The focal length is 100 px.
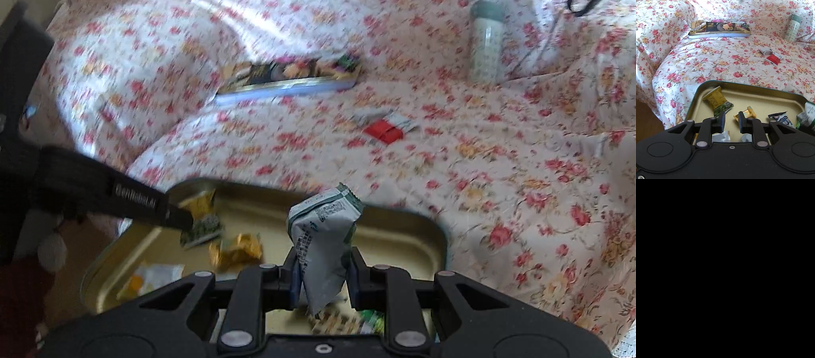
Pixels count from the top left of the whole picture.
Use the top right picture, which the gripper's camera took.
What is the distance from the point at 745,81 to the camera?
0.268 m

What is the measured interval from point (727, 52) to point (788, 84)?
23.7cm

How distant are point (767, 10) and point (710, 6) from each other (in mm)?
329

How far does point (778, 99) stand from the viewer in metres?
0.250

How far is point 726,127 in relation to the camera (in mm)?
210

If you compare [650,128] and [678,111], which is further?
[650,128]

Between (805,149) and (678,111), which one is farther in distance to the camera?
(678,111)

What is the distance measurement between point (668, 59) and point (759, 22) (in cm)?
54.6

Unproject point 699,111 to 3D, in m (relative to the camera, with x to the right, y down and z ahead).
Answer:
(-0.060, 0.050, 0.228)

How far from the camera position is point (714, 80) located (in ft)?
0.818

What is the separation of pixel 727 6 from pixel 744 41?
0.888 feet

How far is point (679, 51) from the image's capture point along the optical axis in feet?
1.200

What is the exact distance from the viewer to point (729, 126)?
0.692ft

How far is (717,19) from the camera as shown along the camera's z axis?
1.550 feet

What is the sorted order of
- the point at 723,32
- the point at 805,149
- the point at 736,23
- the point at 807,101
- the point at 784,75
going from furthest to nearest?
1. the point at 736,23
2. the point at 723,32
3. the point at 784,75
4. the point at 807,101
5. the point at 805,149

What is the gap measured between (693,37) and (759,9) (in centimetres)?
39.3

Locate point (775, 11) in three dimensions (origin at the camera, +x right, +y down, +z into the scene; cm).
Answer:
(27.6, -44.8, 40.9)

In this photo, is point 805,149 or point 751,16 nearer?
point 805,149

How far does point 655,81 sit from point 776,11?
675 millimetres

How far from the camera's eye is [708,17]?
50.2 cm

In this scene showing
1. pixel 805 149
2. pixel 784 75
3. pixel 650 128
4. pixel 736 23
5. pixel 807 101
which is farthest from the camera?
pixel 650 128

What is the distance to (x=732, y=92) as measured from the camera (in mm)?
257

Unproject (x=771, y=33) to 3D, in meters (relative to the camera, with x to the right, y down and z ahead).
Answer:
(0.284, -0.355, 0.534)
